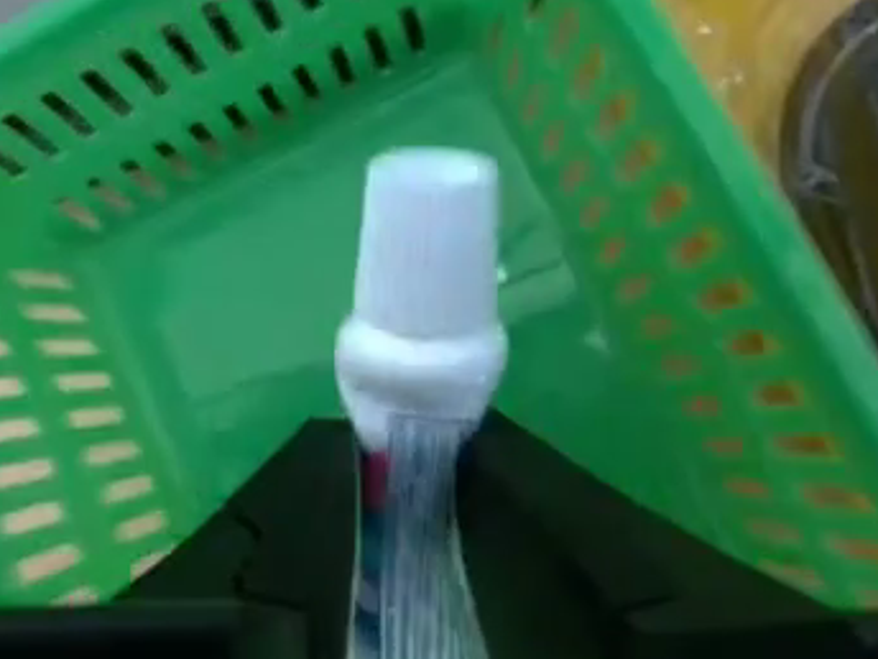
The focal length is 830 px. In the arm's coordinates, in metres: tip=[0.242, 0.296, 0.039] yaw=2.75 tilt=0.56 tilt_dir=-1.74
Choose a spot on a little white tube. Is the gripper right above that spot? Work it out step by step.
Little white tube: at (417, 369)
Going straight down, the gripper lands at: (396, 433)
Offset right in the picture ≈ 0.004 m
Offset up in the picture ≈ 0.007 m
Picture right, in the arm's axes = (cos(yaw), sin(yaw)) = (cos(2.75), sin(2.75)) = (-0.924, 0.382)
Picture up, in the arm's axes = (-sin(yaw), cos(yaw)) = (-0.382, -0.924)
Move = offset right · picture right + offset up · picture up = 0.004 · (-0.924, 0.382) + 0.007 · (-0.382, -0.924) = (-0.006, -0.005) m
Goal = tip + move = (0.242, 0.296) + (-0.006, -0.005) = (0.236, 0.291) m
Distance to move = √((-0.006)² + (-0.005)²) = 0.008 m
Lined up (within 0.02 m)? 0.008 < 0.02, so yes
